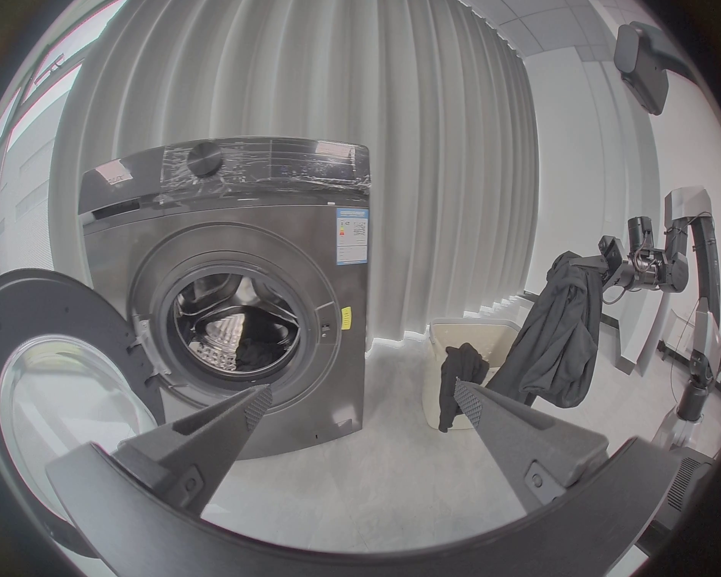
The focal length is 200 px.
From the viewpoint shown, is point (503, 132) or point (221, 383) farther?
point (503, 132)

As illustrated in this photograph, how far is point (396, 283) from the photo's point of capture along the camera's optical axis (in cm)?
102.8

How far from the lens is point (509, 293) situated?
5.619 ft

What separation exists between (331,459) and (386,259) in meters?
0.877

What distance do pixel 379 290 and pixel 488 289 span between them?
3.463 feet

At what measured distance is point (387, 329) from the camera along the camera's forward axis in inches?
44.47

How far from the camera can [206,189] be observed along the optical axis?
0.242 metres

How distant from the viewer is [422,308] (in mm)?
1147

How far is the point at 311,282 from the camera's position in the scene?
380 mm

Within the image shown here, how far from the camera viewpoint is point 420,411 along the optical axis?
0.689m

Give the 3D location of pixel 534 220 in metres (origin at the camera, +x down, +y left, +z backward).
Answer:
(-0.701, -1.806, -1.578)

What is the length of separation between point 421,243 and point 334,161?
0.805m

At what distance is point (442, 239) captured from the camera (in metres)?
1.108

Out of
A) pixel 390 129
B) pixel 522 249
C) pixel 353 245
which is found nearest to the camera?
pixel 353 245

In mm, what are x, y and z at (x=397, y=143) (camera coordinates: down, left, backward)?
(-682, -176, -797)

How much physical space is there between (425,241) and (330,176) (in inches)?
32.16

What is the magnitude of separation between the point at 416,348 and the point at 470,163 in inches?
46.47

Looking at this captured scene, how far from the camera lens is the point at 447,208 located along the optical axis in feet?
3.419

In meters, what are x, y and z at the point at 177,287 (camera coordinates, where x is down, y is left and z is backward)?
(-0.001, 0.325, -0.275)

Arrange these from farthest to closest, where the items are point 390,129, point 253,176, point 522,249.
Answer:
point 522,249 > point 390,129 > point 253,176

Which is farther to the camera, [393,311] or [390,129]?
[393,311]

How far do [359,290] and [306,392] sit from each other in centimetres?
29.1

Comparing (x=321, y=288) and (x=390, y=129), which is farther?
(x=390, y=129)
